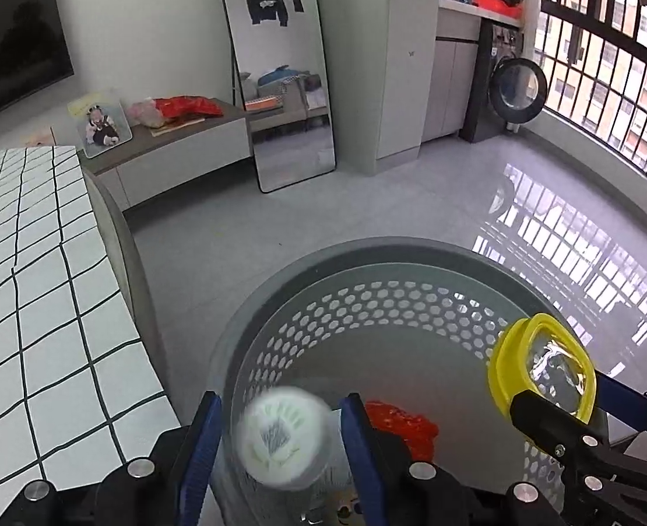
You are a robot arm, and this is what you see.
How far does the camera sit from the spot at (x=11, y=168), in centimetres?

34.6 centimetres.

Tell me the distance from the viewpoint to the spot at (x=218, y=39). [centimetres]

122.5 centimetres.

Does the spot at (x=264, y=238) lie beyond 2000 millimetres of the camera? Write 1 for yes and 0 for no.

0

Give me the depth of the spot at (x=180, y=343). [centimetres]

97.6 centimetres.

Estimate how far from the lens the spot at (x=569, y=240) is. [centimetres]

150.7 centimetres.

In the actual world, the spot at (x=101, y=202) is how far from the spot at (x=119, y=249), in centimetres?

8.0 centimetres.

